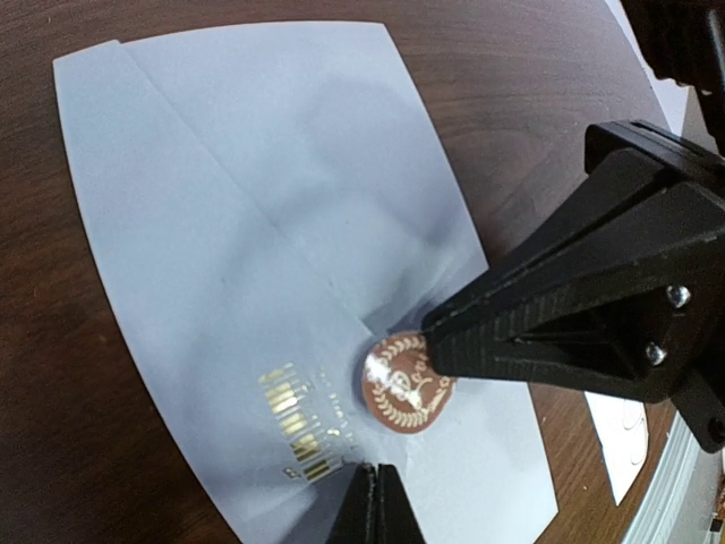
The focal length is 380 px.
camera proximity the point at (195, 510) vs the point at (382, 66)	the point at (195, 510)
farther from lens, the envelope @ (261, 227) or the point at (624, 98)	the point at (624, 98)
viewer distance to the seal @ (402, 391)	0.094 metres
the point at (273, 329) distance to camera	0.089 metres
